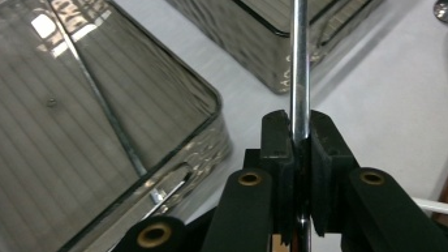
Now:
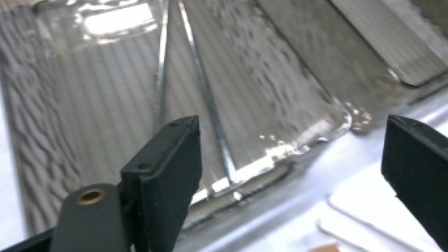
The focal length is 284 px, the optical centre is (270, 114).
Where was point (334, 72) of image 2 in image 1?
[230, 36]
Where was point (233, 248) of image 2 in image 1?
out of view
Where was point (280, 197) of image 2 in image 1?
[209, 188]
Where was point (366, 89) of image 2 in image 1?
[260, 47]
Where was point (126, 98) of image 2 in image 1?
[23, 138]
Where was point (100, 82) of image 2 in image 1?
out of view
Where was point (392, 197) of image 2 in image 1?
hidden
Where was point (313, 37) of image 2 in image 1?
[196, 3]
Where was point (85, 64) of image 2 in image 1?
out of view
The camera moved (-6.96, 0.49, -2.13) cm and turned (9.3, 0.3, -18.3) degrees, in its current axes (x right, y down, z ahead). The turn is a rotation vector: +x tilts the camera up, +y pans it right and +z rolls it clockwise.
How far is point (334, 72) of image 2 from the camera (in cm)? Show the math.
Same point in image 1: (230, 36)
Lens distortion: small
Corrected for the turn = (230, 36) rotated by (-9.3, -0.3, 18.3) degrees = (248, 75)
Disparity in x = 248 - 334 = -86 px
Pixels from centre = 248 - 270 = -22 px
Depth = (focal length * move right - pixels from centre * move ahead) / disparity = (284 * (-6.96) - (-22) * (-2.13)) / (-86) = (-1976.64 - 46.86) / (-86) = -2023.5 / (-86) = 23.5 cm
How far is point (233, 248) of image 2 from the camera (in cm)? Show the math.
Same point in image 1: out of view, so can't triangulate
Depth by eye ≈ 18.6 cm
